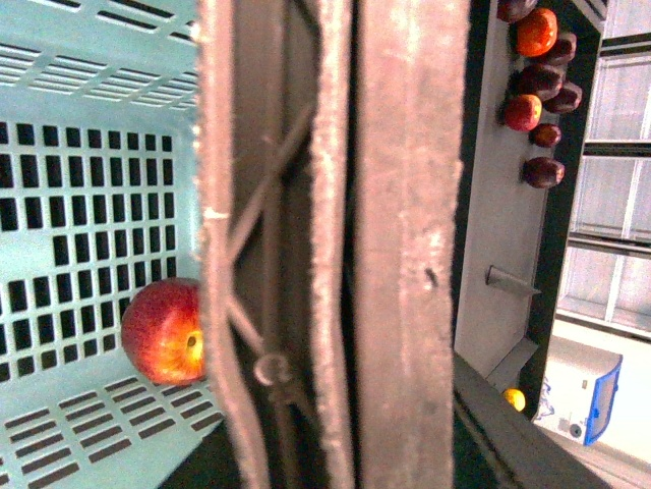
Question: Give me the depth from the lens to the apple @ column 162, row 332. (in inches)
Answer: Estimated at 11.7 inches.

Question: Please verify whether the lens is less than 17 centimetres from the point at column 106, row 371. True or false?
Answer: False.

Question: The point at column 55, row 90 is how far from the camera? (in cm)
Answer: Its depth is about 25.7 centimetres.

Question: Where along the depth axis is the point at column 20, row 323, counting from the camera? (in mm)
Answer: 275 millimetres from the camera.

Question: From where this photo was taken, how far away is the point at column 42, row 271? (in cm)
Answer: The point at column 42, row 271 sits about 28.0 centimetres away.

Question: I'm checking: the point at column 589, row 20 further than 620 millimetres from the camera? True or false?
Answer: True.

